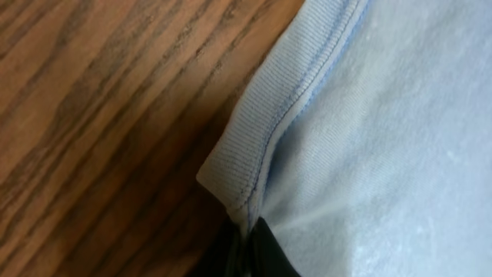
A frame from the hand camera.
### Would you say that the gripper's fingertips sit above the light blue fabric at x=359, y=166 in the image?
No.

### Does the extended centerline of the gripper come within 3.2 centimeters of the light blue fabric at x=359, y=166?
no

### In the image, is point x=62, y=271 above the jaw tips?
No.

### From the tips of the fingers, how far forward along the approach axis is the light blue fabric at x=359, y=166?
1.5 centimeters or so.

